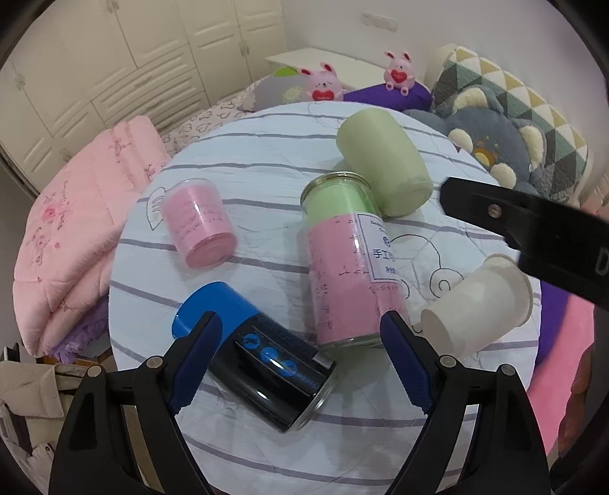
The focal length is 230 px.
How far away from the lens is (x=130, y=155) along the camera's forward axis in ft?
2.333

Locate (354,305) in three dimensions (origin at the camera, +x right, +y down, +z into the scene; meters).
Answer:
(0.033, 0.032, 0.134)

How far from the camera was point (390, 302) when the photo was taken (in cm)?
13.4

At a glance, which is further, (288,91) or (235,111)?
(235,111)

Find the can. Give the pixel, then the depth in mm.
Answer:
(259, 358), 125 mm

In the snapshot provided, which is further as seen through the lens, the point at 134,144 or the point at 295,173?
the point at 134,144

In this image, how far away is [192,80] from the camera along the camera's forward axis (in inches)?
49.49

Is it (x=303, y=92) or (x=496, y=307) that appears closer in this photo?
(x=496, y=307)

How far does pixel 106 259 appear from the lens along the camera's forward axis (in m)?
0.529

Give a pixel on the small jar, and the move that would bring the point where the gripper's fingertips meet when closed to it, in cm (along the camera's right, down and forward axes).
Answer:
(198, 223), offset (-8.5, -5.8, 5.4)

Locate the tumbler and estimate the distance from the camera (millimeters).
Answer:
[385,164], 195 millimeters

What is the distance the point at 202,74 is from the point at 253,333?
190.2cm

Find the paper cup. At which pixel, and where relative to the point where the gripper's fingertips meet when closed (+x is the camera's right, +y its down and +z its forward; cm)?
(480, 307), offset (12.8, 0.5, -0.5)

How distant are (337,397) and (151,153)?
1001mm

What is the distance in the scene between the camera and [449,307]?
0.139 m

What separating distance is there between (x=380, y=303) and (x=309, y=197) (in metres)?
0.100

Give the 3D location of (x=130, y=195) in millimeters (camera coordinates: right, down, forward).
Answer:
(-516, -170, 568)

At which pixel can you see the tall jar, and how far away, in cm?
(343, 259), 14.7 cm

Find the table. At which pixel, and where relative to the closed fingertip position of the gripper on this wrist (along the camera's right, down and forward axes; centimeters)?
[244, 152], offset (-7.5, -16.9, 16.5)

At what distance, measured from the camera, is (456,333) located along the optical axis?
126 mm

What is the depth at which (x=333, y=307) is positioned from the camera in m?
0.140

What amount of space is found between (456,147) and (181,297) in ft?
1.398

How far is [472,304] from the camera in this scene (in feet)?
0.424
